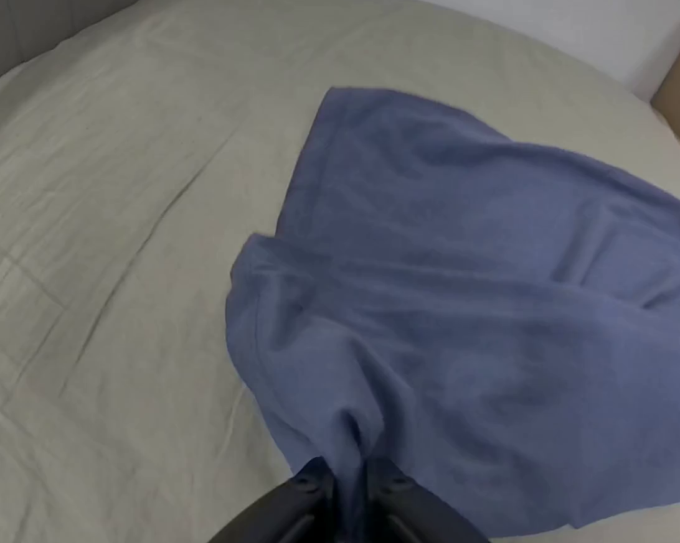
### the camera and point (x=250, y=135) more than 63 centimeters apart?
No

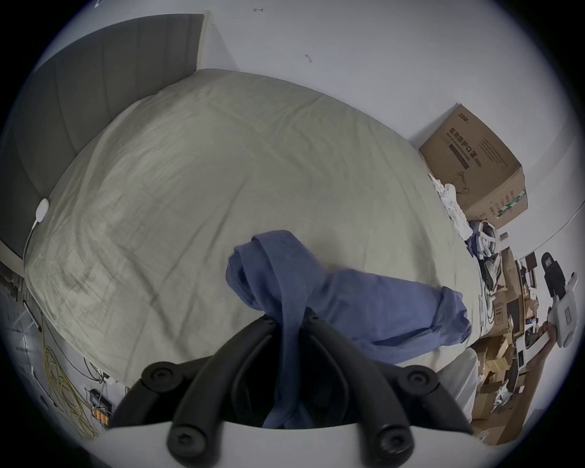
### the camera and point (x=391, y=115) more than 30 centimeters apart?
Yes

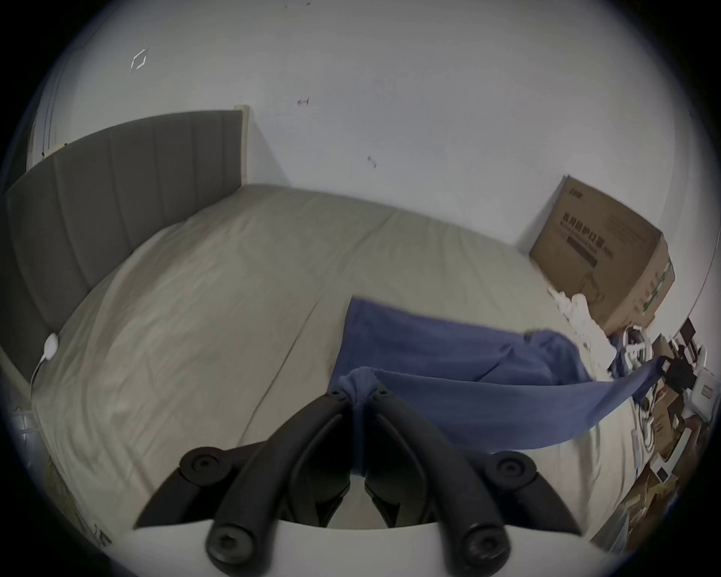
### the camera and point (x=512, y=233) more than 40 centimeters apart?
Yes

